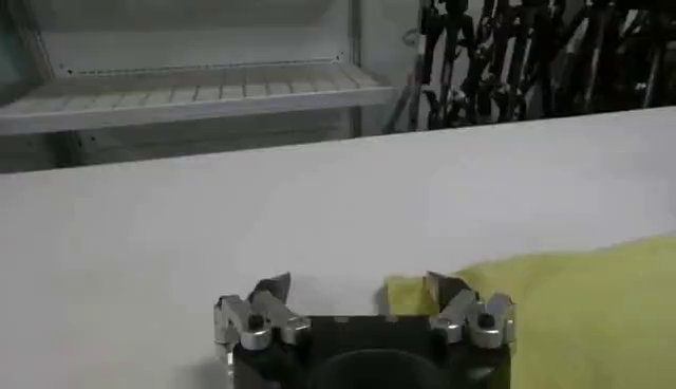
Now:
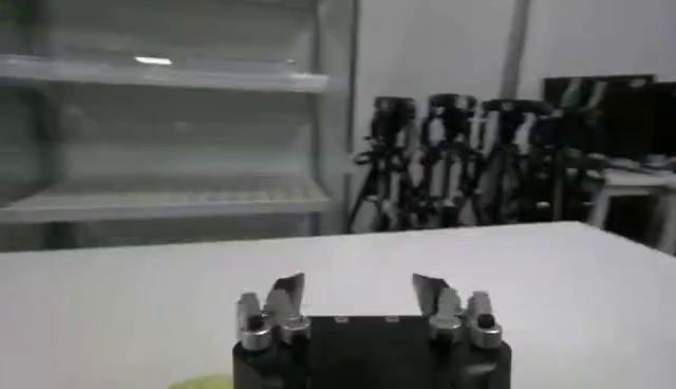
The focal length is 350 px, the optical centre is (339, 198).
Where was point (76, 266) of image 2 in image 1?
[93, 193]
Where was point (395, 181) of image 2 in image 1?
[463, 61]
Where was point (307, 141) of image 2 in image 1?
[345, 14]
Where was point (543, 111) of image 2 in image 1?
out of view
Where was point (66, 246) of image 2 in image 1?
[75, 160]
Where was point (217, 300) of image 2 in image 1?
[328, 240]
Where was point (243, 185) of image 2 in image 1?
[273, 75]
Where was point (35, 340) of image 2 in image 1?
[55, 332]
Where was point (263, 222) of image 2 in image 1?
[296, 121]
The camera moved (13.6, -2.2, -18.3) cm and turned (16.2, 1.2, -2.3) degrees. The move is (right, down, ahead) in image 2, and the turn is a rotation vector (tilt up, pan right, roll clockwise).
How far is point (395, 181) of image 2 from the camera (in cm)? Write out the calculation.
Same point in image 1: (463, 61)
Lens distortion: small
Corrected for the turn = (463, 61) rotated by (-16.2, -1.2, 2.3) degrees = (450, 171)
Parallax in x = 450 - 395 = 55 px
Pixels from centre = 450 - 339 = 111 px
Depth = (focal length * move right - pixels from centre * move ahead) / parallax = (350 * 13.6 - 111 * (-18.3)) / 55 = (4760 - (-2031.3)) / 55 = 6791.3 / 55 = 123.5 cm
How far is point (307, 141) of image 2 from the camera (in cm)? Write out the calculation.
Same point in image 1: (345, 14)
Lens distortion: small
Corrected for the turn = (345, 14) rotated by (-16.2, -1.2, 2.3) degrees = (342, 127)
Parallax in x = 342 - 307 = 35 px
Pixels from centre = 342 - 339 = 3 px
Depth = (focal length * move right - pixels from centre * move ahead) / parallax = (350 * 13.6 - 3 * (-18.3)) / 35 = (4760 - (-54.9)) / 35 = 4814.9 / 35 = 137.6 cm
